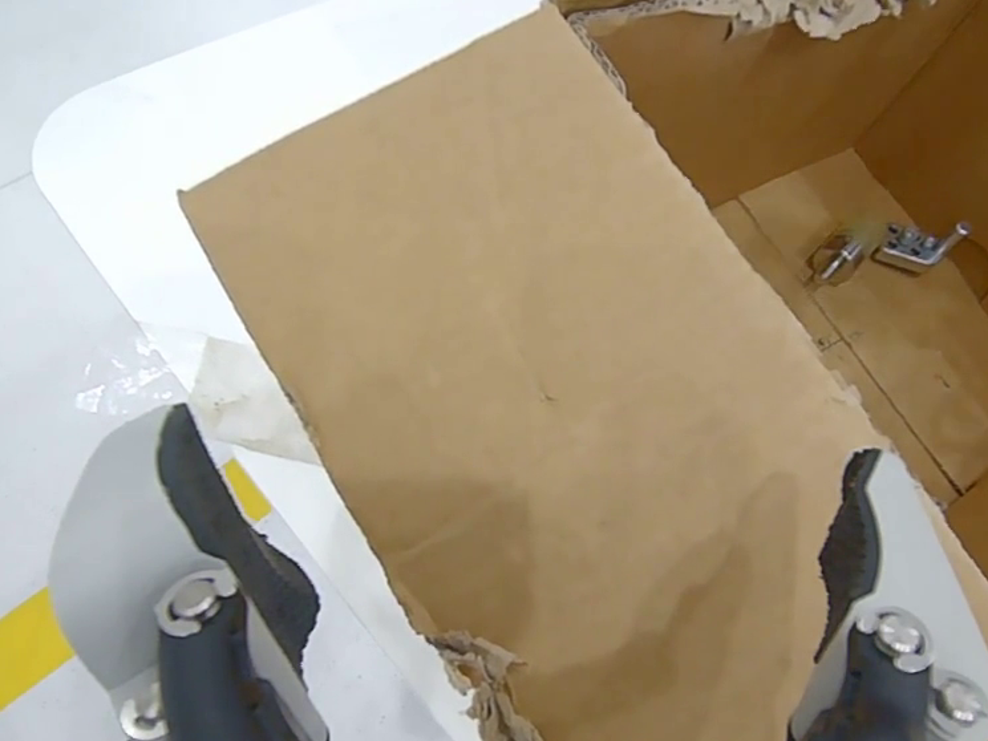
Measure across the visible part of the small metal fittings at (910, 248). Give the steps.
True span ≈ 4.9 cm
Edges: (878, 248), (955, 248)
Span in pixels = 955 - 878 = 77 px
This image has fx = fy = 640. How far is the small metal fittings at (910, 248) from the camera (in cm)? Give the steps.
Depth = focal length · true span / span in pixels = 640 · 4.9 / 77 = 40.7 cm
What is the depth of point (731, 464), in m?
0.151
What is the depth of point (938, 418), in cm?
35.9
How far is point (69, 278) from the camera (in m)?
0.942
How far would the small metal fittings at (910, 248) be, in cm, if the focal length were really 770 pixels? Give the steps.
Depth = focal length · true span / span in pixels = 770 · 4.9 / 77 = 49.0 cm
